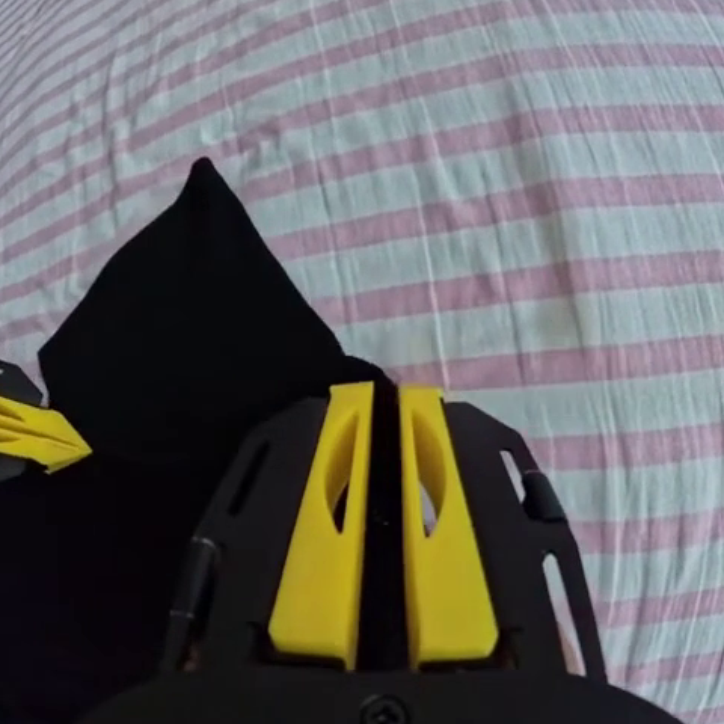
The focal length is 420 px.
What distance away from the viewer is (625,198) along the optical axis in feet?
0.673

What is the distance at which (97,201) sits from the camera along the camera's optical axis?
1.123ft

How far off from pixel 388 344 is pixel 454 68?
18.9 cm

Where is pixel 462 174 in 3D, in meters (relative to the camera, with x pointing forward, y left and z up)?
(0.240, -0.060, 0.115)

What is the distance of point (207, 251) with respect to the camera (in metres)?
0.298

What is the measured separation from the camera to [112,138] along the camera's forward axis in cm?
34.0

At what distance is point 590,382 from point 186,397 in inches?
10.68

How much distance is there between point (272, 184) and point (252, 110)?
0.235 feet

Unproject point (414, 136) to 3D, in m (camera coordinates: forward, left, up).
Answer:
(0.250, -0.032, 0.145)

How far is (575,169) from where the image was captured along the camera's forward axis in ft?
0.702

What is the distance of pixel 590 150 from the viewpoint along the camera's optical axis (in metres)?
0.211

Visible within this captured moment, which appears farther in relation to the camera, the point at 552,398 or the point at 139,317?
the point at 139,317

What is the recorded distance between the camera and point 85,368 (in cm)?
33.6

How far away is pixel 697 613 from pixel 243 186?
1.368 ft

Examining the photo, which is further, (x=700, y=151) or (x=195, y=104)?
(x=195, y=104)

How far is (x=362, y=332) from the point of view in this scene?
0.261 meters

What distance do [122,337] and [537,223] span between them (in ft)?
1.046

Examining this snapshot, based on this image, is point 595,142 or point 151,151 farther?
point 151,151

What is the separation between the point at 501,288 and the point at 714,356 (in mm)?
130

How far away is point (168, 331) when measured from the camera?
30.6 centimetres

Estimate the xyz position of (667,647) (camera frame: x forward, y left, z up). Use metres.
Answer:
(0.179, -0.187, -0.173)
